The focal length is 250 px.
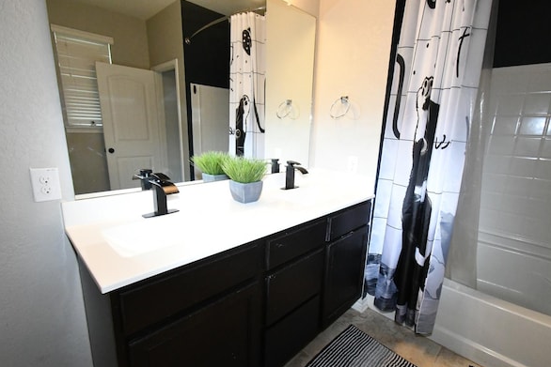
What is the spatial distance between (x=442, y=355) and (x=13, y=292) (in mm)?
2175

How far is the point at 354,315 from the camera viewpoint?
189 centimetres

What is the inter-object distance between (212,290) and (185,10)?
133 centimetres

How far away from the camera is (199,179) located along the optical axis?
1.44 m

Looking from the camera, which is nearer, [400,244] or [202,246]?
[202,246]

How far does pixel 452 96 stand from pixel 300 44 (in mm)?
1095

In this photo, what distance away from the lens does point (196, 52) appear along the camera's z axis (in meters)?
1.36

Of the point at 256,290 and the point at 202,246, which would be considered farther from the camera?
the point at 256,290

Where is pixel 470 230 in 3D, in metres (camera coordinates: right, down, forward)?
(1.27, 0.31, 1.60)

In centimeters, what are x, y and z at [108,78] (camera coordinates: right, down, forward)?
(-71, -45, 111)

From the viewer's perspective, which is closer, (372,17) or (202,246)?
(202,246)

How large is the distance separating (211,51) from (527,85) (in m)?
2.15

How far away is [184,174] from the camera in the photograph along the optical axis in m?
1.38

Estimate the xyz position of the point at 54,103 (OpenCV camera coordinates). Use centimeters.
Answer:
(-82, -30, 98)

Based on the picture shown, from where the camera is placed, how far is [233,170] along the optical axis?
132cm

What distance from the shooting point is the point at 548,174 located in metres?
1.73

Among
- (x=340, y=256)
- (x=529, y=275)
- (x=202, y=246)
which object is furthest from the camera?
(x=529, y=275)

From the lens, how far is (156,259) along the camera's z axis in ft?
2.64

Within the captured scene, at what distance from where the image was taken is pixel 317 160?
80.4 inches

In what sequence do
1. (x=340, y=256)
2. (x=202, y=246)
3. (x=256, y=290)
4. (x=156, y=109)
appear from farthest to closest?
(x=340, y=256) → (x=156, y=109) → (x=256, y=290) → (x=202, y=246)

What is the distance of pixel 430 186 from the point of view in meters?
1.39

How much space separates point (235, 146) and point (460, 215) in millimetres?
1496

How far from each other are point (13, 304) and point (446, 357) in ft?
7.14
